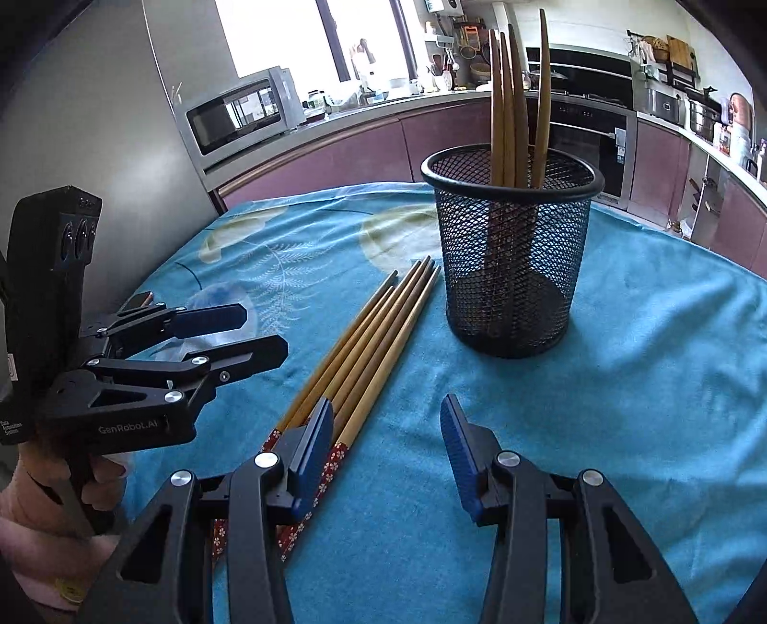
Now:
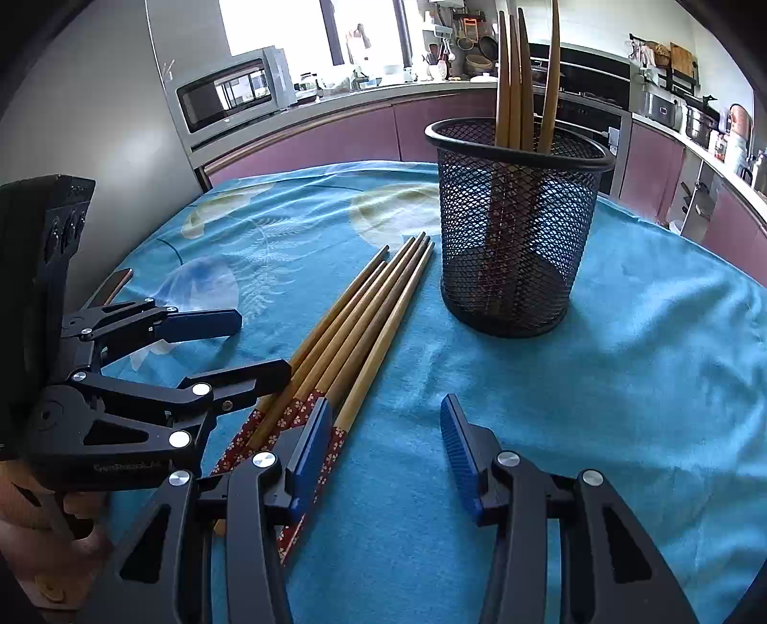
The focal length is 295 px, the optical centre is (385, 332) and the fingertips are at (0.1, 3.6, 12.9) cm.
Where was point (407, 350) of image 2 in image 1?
[413, 373]
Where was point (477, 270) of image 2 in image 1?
[478, 293]
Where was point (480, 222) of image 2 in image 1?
[480, 246]
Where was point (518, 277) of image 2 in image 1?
[515, 297]
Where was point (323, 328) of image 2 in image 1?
[335, 352]
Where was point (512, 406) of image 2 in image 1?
[511, 423]
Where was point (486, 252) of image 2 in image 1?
[486, 275]
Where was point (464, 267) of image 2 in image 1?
[465, 291]
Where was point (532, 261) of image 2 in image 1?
[528, 282]
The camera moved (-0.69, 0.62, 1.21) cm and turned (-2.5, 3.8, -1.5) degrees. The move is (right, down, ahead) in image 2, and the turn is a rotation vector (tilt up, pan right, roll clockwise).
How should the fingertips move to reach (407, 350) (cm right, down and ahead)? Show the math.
In image 1: (413, 373)
Lens distortion: too large to triangulate
Depth by eye ≈ 15.4 cm
Right of the camera = (x − centre x) × depth / focal length = (407 − 385) × 15.4 / 295 = 1.1 cm
Down from the camera = (y − centre y) × depth / focal length = (350 − 332) × 15.4 / 295 = 0.9 cm
From the fingertips = (right, down, depth) − fingertips = (1.1, 0.9, 15.4) − (0.1, 3.6, 12.9) = (1.0, -2.7, 2.5) cm
Between the fingers? no
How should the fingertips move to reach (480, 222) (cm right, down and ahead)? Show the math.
In image 1: (480, 246)
Lens distortion: too large to triangulate
Depth by eye ≈ 11.4 cm
Right of the camera ≈ 4.0 cm
Down from the camera ≈ -4.7 cm
From the fingertips = (right, down, depth) − fingertips = (4.0, -4.7, 11.4) − (0.1, 3.6, 12.9) = (3.9, -8.3, -1.5) cm
Between the fingers? no
